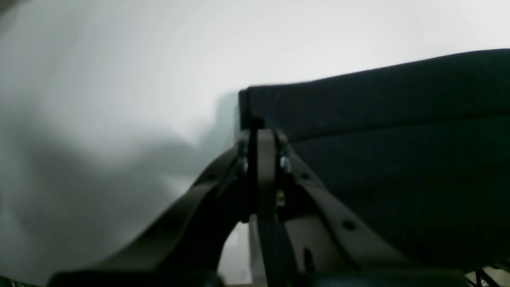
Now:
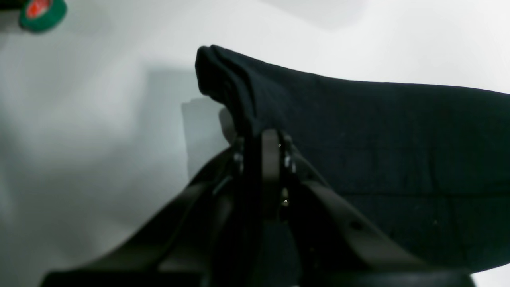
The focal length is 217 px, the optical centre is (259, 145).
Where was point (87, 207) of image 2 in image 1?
[134, 121]
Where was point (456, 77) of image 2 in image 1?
out of view
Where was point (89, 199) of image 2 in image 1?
[133, 115]
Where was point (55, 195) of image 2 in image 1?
[108, 117]
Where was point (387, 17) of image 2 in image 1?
out of view
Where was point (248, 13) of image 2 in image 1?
out of view
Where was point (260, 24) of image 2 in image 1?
out of view
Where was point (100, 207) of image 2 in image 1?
[143, 119]
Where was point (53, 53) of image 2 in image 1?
out of view
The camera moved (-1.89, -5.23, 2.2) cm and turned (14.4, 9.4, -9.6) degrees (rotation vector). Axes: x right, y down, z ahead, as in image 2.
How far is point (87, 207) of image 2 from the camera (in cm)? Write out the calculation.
Same point in image 1: (134, 121)
Lens distortion: small
Corrected for the turn = (134, 121) rotated by (-14.4, -9.4, 9.6) degrees = (85, 150)
Parallax in y = 150 − 207 = -57 px
Pixels from centre = 150 − 145 = 5 px
Depth = (focal length × move down − pixels from centre × move ahead) / parallax = (217 × (-5.23) − 5 × 2.2) / (-57) = (-1134.91 − 11) / (-57) = -1145.91 / (-57) = 20.1 cm
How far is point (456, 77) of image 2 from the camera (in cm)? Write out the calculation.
Same point in image 1: out of view, so can't triangulate
Depth by eye ≈ 23.3 cm
